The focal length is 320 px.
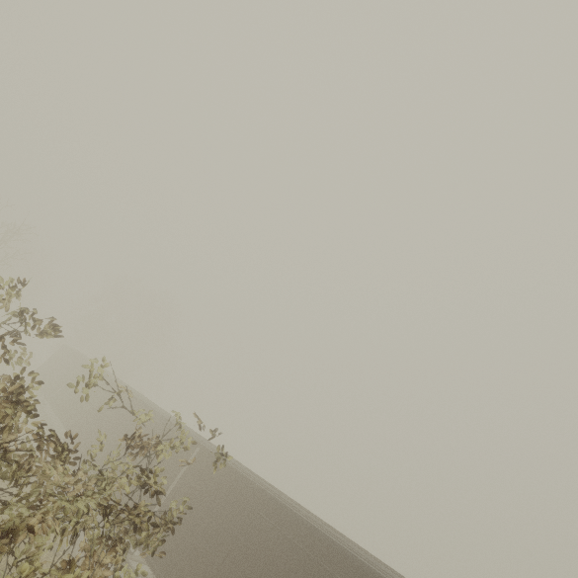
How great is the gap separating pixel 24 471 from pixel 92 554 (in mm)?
1459

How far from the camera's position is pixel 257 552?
8.97 meters

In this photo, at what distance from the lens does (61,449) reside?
14.1ft

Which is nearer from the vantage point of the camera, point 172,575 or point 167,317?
point 172,575

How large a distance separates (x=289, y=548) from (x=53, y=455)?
7097mm

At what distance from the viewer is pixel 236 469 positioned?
37.0 ft

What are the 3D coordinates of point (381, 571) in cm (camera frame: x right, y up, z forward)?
(223, -680, 743)

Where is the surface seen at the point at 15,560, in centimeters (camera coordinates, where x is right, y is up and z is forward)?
(-329, -328, 382)

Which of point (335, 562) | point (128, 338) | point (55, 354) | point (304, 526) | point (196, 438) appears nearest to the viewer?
point (335, 562)

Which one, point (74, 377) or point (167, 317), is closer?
point (74, 377)

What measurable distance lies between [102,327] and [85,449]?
1088 inches

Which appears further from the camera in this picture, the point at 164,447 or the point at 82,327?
the point at 82,327

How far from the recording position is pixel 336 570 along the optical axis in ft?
25.4

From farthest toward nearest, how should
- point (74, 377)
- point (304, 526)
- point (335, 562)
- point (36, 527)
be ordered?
point (74, 377), point (304, 526), point (335, 562), point (36, 527)

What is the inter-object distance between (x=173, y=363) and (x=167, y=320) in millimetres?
19181

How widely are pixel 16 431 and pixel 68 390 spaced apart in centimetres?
2414

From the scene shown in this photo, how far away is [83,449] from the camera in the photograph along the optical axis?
17.1m

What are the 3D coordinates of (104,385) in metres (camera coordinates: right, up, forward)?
(-12.25, -6.51, 21.15)

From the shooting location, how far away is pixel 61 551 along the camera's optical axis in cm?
1111

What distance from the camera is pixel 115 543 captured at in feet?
14.4

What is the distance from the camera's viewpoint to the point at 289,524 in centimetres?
909
